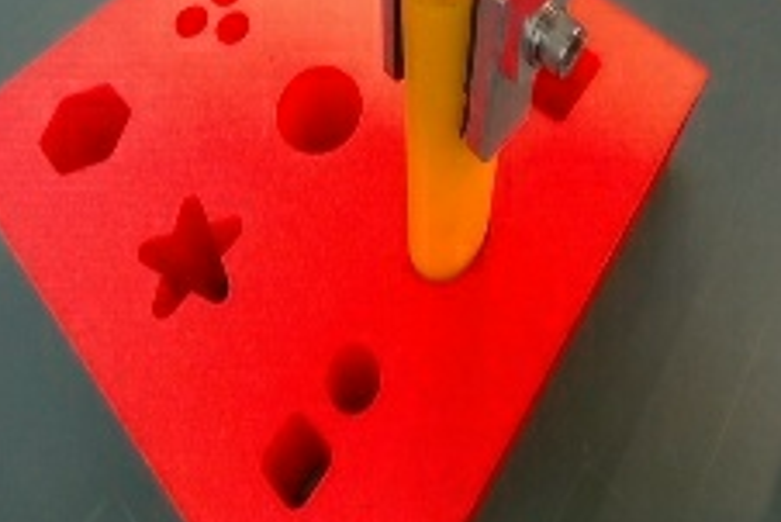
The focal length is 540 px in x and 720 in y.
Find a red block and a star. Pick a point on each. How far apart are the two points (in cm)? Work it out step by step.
Red block: at (222, 254), depth ≈ 20.4 cm
Star: at (188, 261), depth ≈ 20.8 cm
Offset across the image ≈ 1.5 cm
Depth offset = 20.8 - 20.4 = 0.4 cm
Total distance = sqrt(offset across the image^2 + depth offset^2) = sqrt(1.5^2 + 0.4^2) = 1.6 cm
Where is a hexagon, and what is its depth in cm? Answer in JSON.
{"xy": [84, 126], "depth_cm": 23.3}
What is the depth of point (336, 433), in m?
0.17
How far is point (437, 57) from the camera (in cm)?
12.8
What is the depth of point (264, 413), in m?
0.17
